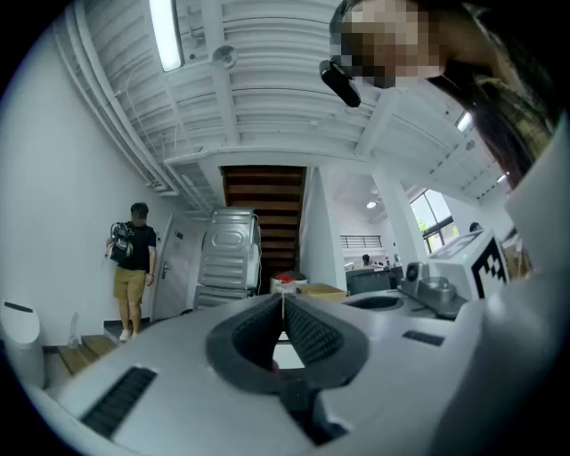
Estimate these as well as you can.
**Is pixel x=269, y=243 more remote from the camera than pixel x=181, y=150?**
Yep

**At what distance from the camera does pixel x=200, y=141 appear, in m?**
1.46

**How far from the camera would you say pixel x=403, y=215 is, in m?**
1.23

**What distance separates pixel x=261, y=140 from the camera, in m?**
1.55

